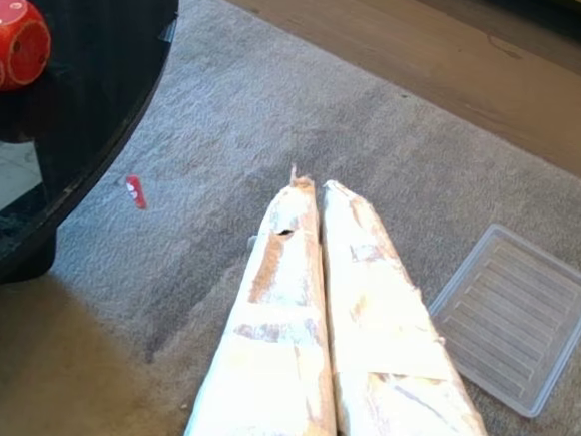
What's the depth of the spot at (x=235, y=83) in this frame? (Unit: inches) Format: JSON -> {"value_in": 46.3}
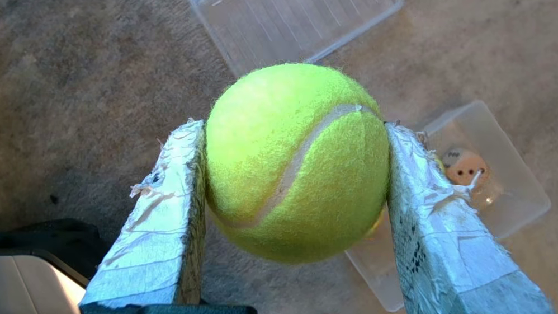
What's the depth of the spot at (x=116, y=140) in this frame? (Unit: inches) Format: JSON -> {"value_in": 21.7}
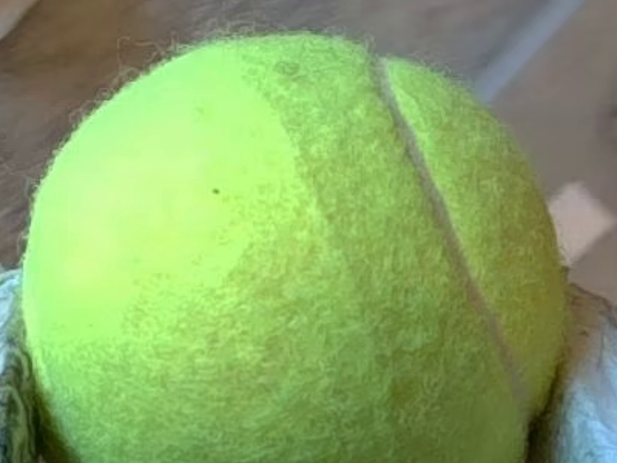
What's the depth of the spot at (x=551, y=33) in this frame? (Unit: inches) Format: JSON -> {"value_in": 19.3}
